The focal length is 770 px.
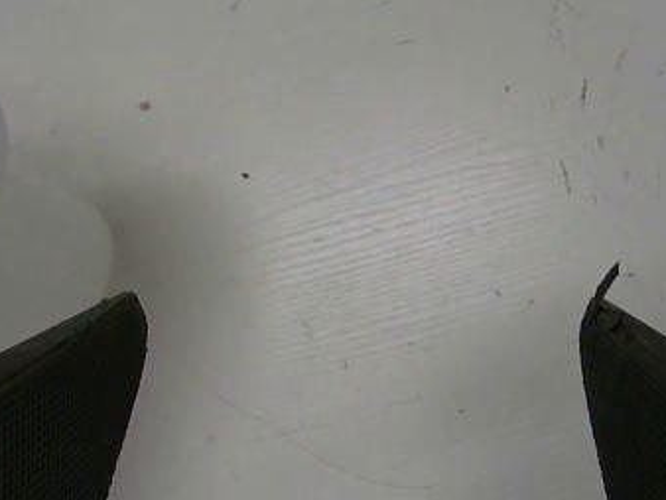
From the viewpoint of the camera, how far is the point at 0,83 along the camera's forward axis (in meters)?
0.454

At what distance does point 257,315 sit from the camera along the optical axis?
0.395 meters

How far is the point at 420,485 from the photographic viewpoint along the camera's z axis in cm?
36.2

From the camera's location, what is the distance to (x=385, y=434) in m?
0.370

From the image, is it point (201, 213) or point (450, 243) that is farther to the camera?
point (201, 213)

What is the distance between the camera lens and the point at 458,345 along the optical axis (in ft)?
1.207

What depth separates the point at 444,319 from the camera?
0.371 meters

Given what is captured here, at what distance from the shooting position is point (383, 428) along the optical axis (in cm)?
37.1

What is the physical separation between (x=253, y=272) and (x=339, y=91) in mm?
104

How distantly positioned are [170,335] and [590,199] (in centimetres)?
22.1

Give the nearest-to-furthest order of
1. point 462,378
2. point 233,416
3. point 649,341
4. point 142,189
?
point 649,341, point 462,378, point 233,416, point 142,189

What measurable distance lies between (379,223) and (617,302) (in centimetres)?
12.1

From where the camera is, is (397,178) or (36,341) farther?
(397,178)

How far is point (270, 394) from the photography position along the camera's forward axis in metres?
0.387

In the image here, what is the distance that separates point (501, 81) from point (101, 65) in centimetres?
22.3

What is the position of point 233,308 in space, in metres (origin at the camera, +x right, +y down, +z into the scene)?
(-0.050, 0.029, 0.398)

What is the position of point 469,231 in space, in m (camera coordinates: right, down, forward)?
(0.067, -0.009, 0.375)

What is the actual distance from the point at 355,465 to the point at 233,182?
0.515 ft

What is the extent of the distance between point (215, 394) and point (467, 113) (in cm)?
19.0

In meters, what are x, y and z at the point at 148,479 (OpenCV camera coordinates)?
(-0.091, 0.115, 0.395)

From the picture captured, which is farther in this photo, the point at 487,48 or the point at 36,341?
the point at 487,48

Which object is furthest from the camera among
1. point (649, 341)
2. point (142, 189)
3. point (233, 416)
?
point (142, 189)

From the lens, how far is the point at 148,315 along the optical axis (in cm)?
40.9
